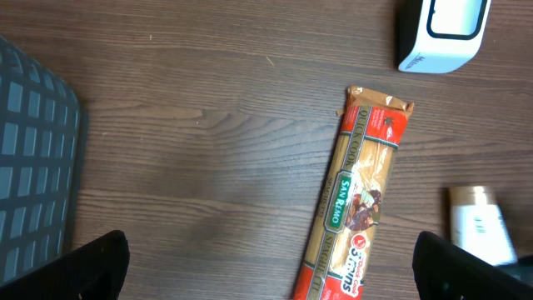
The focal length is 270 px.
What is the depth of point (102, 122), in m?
0.372
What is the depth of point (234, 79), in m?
0.390
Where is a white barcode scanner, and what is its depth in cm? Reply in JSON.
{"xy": [441, 24], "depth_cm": 34.5}
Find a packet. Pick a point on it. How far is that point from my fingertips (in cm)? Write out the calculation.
Where the fingertips would meet: at (265, 246), depth ≈ 9.5 cm
Packet: at (378, 112), depth ≈ 35.9 cm
Forward = object depth - fingertip depth = 35.9 - 9.5 = 26.4 cm
Right of the fingertips ≈ 14.8 cm
Down from the fingertips ≈ -8.4 cm
Distance = √(forward² + right² + down²) = √(26.4² + 14.8² + (-8.4)²) = 31.4 cm
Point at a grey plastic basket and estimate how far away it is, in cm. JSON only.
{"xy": [42, 112], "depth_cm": 27.2}
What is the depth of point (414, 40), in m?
0.357
